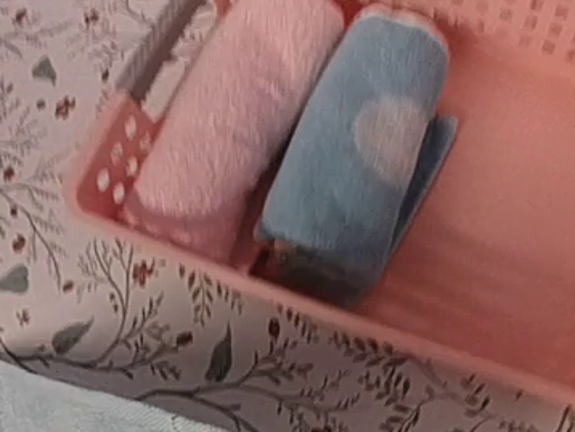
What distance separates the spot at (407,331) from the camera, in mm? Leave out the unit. 267
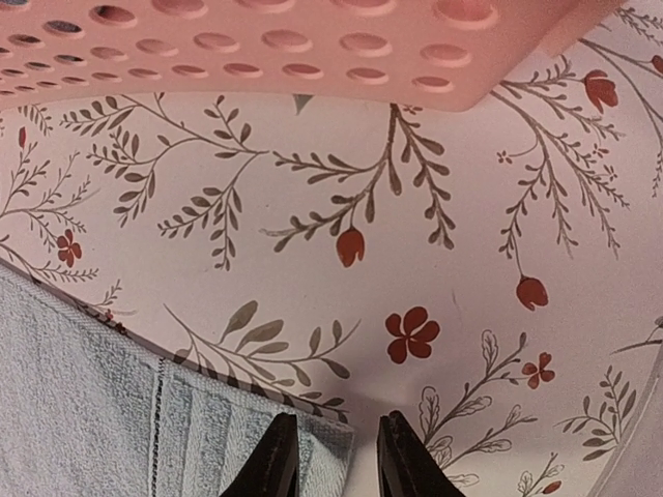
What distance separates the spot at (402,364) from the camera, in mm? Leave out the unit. 99
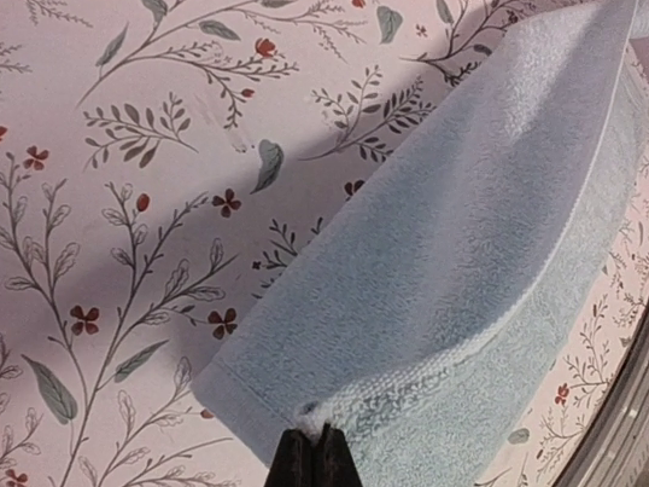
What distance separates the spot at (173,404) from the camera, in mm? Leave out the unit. 164
